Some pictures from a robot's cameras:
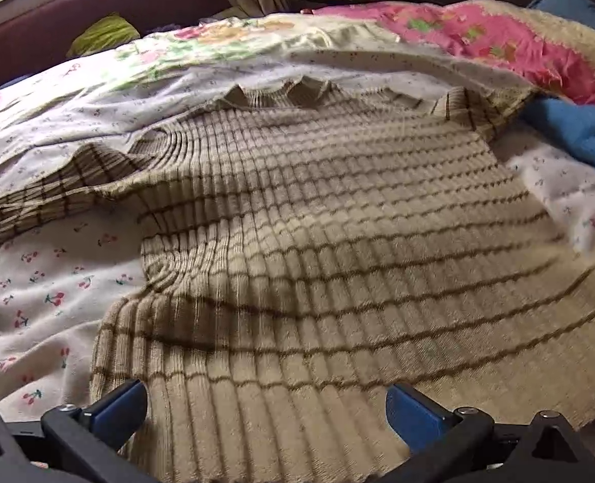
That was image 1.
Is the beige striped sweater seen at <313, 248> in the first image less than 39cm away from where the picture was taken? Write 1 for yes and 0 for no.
1
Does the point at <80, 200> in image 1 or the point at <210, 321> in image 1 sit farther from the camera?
It would be the point at <80, 200> in image 1.
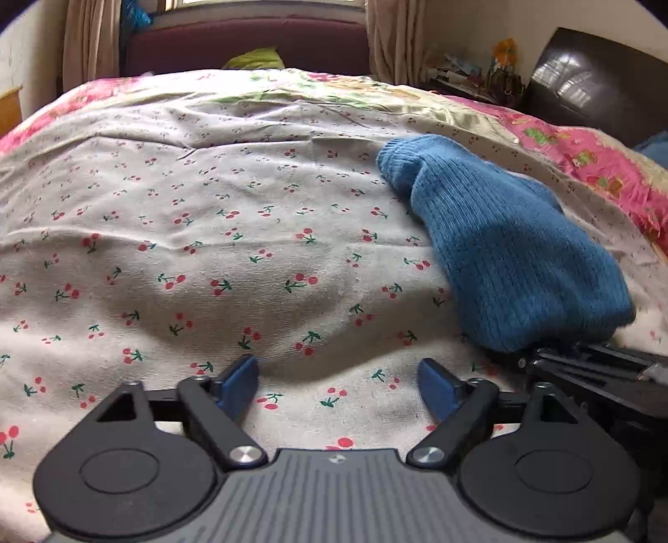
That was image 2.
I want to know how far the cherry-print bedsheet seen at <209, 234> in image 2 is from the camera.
It's about 19.9cm away.
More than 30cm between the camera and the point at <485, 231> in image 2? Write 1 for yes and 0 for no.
0
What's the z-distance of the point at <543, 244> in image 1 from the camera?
Around 27.5cm.
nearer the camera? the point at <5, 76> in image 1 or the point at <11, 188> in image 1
The nearer one is the point at <11, 188> in image 1.
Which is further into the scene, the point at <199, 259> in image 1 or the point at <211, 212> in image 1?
My answer is the point at <211, 212> in image 1.
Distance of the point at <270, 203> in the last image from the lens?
Estimated at 23.5cm.
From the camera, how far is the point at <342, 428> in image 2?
It's about 13.3cm away.
